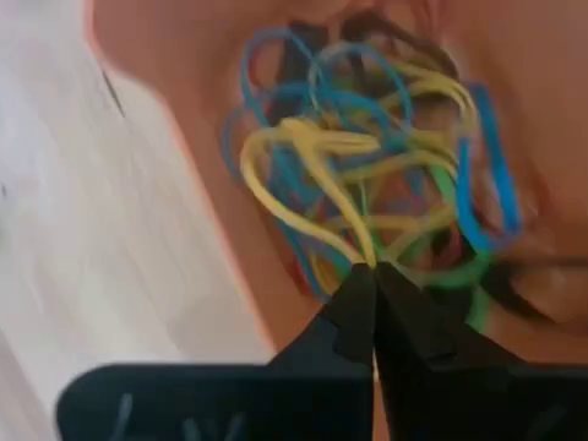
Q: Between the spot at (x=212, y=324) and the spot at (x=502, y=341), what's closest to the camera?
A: The spot at (x=502, y=341), I think.
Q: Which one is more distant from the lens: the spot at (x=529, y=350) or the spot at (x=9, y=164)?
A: The spot at (x=9, y=164), I'd say.
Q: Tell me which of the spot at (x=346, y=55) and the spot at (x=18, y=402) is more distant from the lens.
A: Farther: the spot at (x=18, y=402)
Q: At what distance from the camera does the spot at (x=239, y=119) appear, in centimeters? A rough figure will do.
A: About 19 cm.
